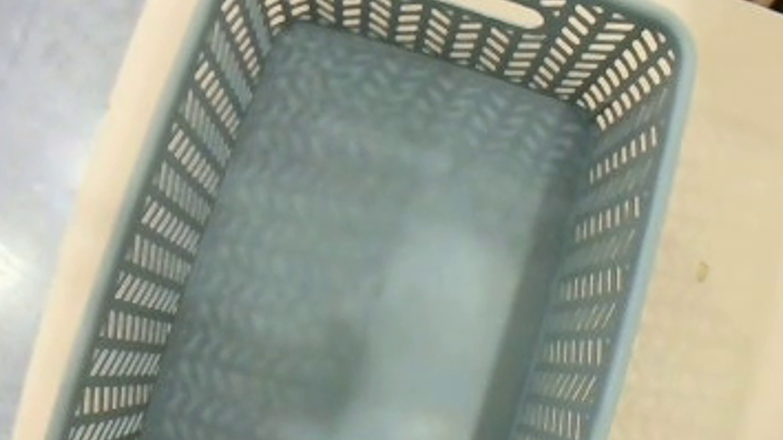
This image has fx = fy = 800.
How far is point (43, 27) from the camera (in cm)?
134.7
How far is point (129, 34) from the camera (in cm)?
135.4
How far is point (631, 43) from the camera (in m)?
0.38
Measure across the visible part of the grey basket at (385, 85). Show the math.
True span ≈ 22.5 cm
Opposite edges: (131, 200), (627, 355)
Span in pixels = sqrt((627 - 131)^2 + (355 - 200)^2) = 520 px
